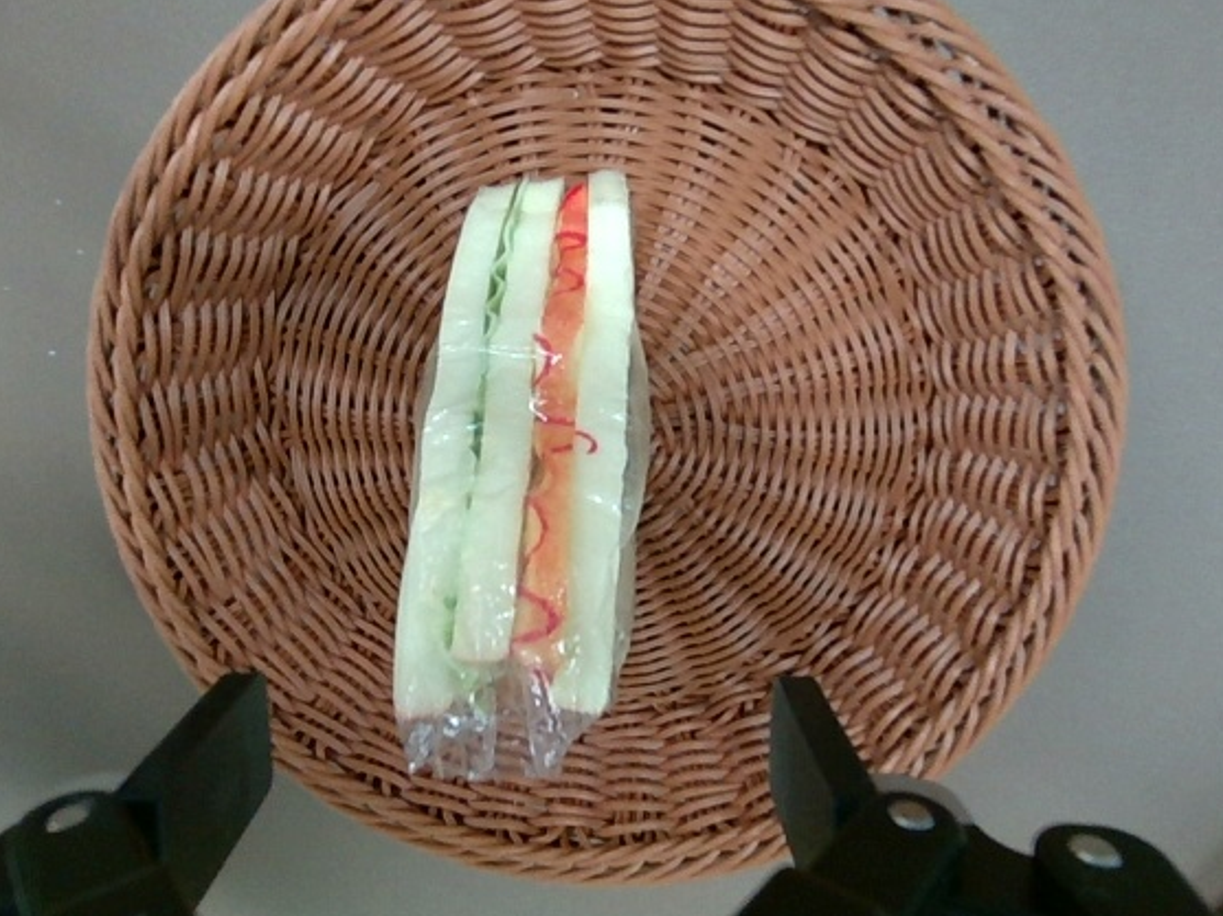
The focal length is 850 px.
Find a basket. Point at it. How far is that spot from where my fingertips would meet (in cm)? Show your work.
Where the fingertips would meet: at (526, 688), depth ≈ 16.3 cm
Basket: at (870, 427), depth ≈ 27.5 cm
Forward = object depth − fingertip depth = 27.5 − 16.3 = 11.2 cm
Right of the fingertips ≈ 10.3 cm
Down from the fingertips ≈ -4.9 cm
Distance = √(forward² + right² + down²) = √(11.2² + 10.3² + (-4.9)²) = 16.0 cm
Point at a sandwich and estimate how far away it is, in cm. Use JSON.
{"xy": [525, 453], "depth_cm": 20.0}
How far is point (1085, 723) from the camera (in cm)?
31.3
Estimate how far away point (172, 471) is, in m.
0.26
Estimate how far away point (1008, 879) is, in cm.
9.9
